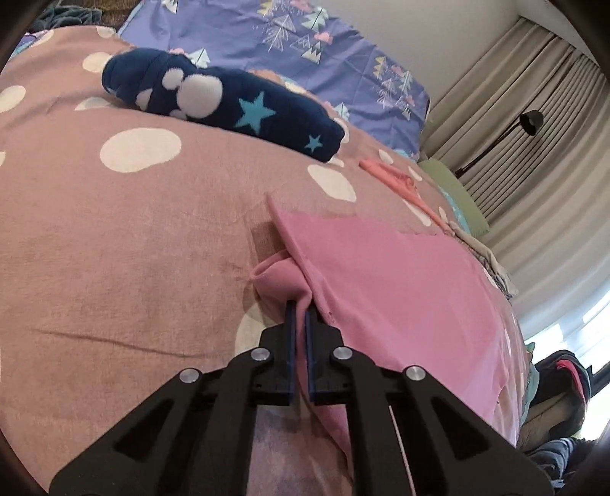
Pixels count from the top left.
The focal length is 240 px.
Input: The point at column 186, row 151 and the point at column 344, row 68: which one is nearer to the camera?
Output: the point at column 186, row 151
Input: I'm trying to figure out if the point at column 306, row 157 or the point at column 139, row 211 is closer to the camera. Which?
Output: the point at column 139, row 211
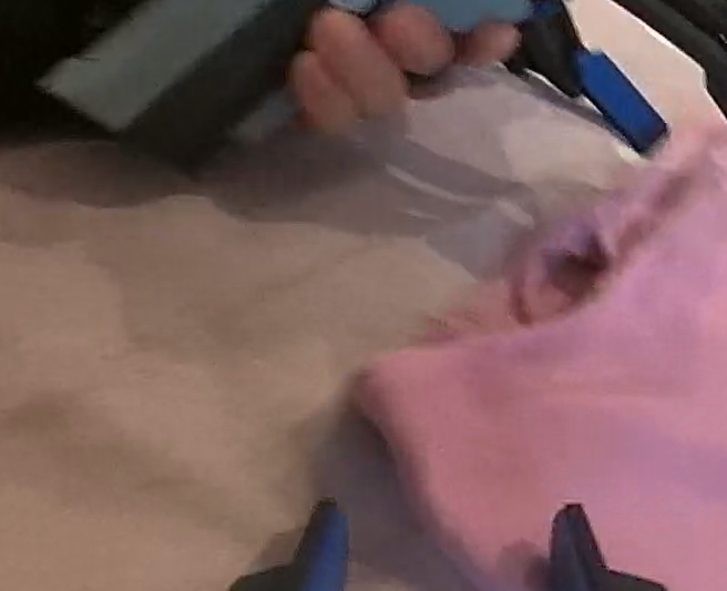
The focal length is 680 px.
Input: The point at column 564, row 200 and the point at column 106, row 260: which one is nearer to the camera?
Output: the point at column 106, row 260
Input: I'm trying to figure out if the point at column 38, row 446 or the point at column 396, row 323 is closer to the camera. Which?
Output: the point at column 38, row 446
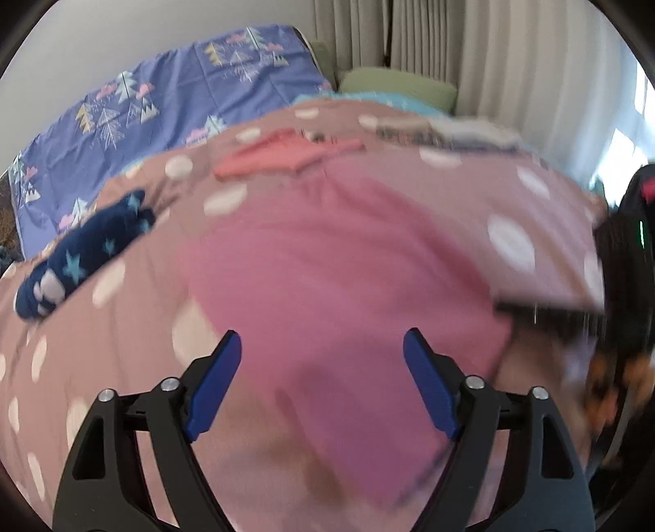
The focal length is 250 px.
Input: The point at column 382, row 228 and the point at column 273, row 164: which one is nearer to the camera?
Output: the point at column 382, row 228
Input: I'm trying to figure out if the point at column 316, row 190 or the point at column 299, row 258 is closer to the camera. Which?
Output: the point at column 299, row 258
